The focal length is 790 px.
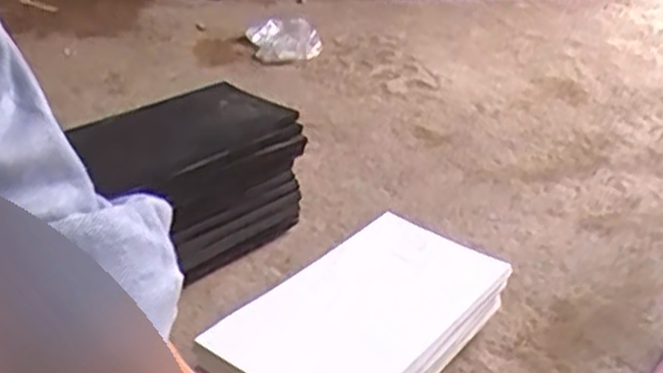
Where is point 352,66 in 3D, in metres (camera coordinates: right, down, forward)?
(0.038, -0.220, 1.458)

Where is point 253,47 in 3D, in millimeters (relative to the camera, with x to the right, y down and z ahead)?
(-144, -258, 1476)

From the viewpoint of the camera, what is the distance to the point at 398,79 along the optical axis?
1402 millimetres

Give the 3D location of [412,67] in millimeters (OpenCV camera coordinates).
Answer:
(148, -217, 1451)

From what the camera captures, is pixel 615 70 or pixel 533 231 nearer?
pixel 533 231

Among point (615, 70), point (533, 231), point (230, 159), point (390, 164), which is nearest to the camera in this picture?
point (230, 159)

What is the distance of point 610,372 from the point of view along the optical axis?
78.6cm

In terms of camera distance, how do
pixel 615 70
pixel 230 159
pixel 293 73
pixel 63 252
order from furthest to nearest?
pixel 615 70 > pixel 293 73 > pixel 230 159 > pixel 63 252

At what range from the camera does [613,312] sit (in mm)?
874

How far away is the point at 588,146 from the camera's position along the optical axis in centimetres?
127.9

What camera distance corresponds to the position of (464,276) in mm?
778

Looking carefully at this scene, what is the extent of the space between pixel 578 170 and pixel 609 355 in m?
0.44

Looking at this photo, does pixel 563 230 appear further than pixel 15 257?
Yes

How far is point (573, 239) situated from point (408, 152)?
0.28m

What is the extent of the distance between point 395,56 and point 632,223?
58.2cm

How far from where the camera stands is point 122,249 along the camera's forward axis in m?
0.27

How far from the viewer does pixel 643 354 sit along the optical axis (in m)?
0.81

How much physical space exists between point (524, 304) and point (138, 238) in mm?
675

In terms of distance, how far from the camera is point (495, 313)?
0.83 m

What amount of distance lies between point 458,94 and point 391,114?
0.16 m

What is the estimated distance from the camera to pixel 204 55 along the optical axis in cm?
142.7

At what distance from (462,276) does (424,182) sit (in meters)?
0.34

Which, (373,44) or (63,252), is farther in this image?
(373,44)
